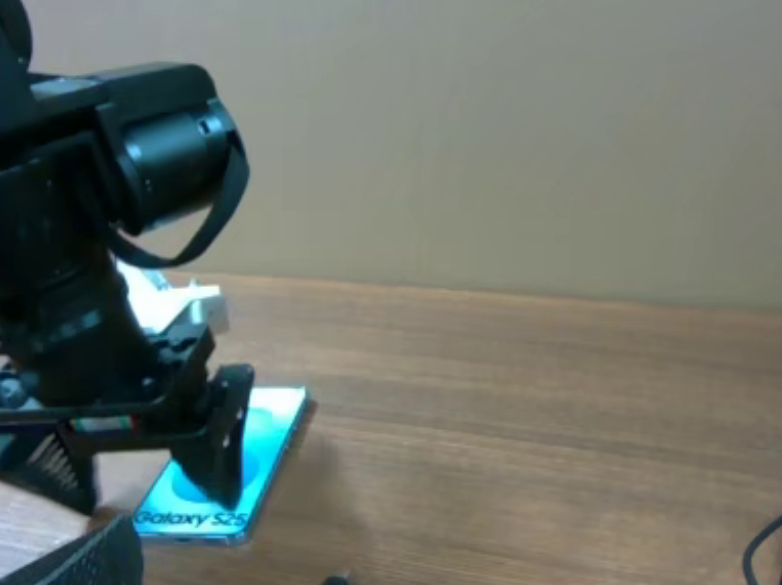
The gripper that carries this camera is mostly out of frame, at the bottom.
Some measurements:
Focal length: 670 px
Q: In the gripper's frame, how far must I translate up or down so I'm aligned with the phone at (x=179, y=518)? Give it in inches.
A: 7.1 in down
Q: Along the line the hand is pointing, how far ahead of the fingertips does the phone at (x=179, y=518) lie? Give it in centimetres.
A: 20.9 cm
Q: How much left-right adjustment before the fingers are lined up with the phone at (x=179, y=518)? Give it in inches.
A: 6.1 in to the left
